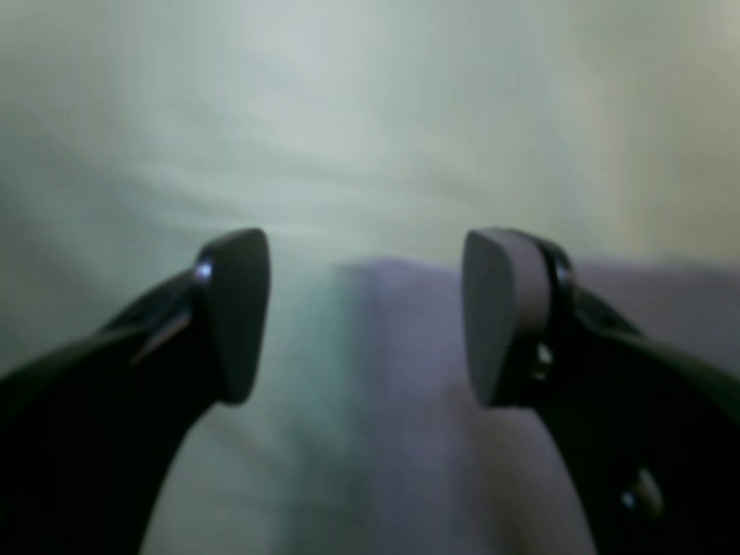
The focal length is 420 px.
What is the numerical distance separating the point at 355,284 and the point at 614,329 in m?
0.152

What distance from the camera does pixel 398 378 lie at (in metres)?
0.206

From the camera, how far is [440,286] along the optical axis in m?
0.215

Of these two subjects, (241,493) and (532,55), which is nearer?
(241,493)

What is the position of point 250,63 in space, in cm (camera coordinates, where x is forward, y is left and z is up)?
(23.8, 6.8, 12.1)

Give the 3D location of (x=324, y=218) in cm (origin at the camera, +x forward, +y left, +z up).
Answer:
(22.2, 2.4, 3.1)

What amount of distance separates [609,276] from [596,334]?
0.169 metres

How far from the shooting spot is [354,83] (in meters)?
0.237

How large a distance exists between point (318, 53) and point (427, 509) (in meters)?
0.247

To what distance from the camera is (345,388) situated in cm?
20.5

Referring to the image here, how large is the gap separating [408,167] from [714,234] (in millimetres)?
167

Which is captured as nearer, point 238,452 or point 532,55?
point 238,452

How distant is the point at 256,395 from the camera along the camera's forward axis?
20.3cm

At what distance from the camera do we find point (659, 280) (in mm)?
216

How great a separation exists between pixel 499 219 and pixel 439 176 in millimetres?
39

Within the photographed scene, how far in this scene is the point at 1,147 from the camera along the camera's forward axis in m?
0.228

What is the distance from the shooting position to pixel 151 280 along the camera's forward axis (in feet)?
0.697

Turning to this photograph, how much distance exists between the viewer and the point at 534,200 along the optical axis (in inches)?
8.90

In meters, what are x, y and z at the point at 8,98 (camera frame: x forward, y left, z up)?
(0.234, 0.203, 0.101)

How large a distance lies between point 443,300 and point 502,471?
8.6cm
